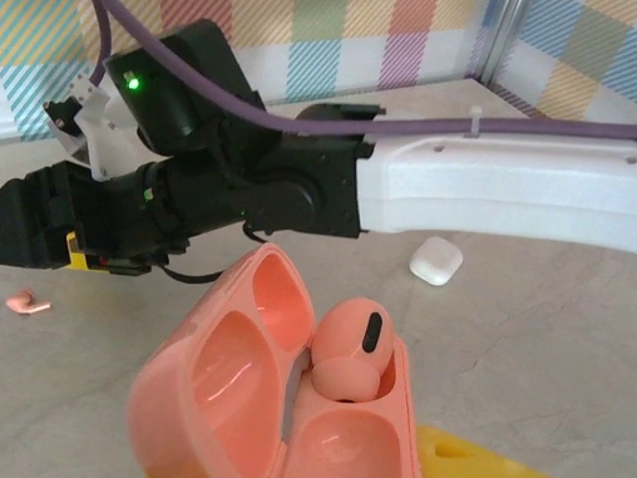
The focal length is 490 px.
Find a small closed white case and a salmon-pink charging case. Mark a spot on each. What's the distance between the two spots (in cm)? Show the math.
Small closed white case: at (436, 261), depth: about 49.6 cm
Salmon-pink charging case: at (332, 471), depth: about 7.1 cm
Offset across the image: about 10.8 cm
Depth offset = 49.6 - 7.1 = 42.5 cm
Total distance = sqrt(offset across the image^2 + depth offset^2) = sqrt(10.8^2 + 42.5^2) = 43.9 cm
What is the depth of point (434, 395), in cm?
40.7
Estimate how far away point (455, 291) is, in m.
0.499
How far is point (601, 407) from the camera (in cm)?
42.8
